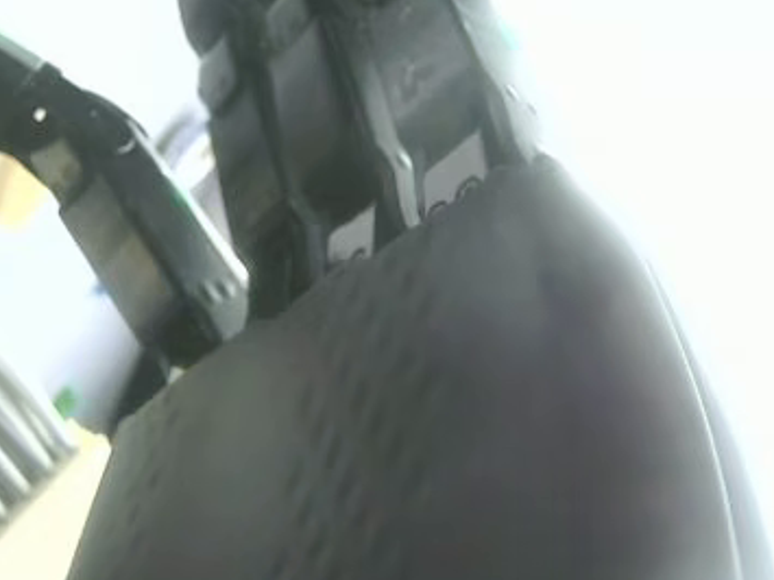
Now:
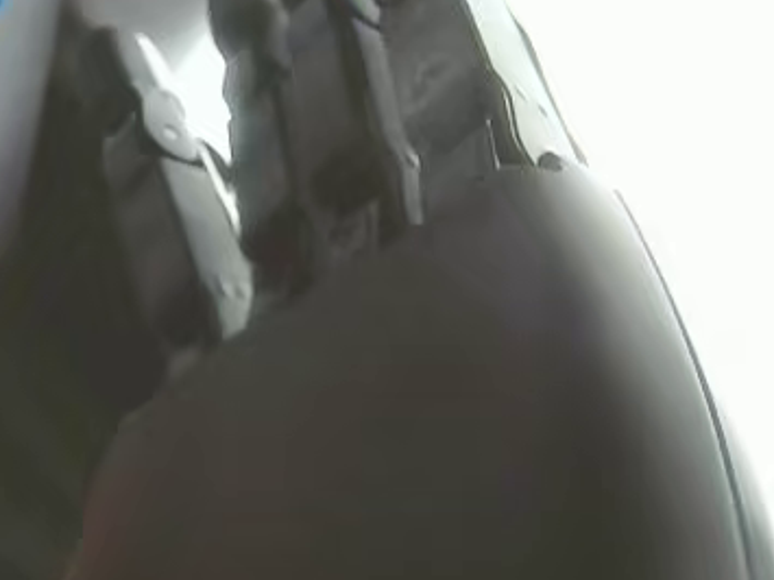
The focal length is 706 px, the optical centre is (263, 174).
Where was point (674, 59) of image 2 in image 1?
[747, 336]
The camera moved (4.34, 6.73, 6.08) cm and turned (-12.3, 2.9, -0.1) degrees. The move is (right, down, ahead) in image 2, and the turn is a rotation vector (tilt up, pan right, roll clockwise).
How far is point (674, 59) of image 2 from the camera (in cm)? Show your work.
Match in image 1: (747, 336)
Lens distortion: small
Corrected for the turn = (747, 336) rotated by (12.3, -2.9, 0.1) degrees = (685, 180)
Shift in y = 180 - 59 = 121 px
Pixels from centre = 180 - 174 = 6 px
Depth = (focal length × move down - pixels from centre × move ahead) / shift = (706 × 6.73 - 6 × 6.08) / 121 = (4751.38 - 36.48) / 121 = 4714.9 / 121 = 39.0 cm
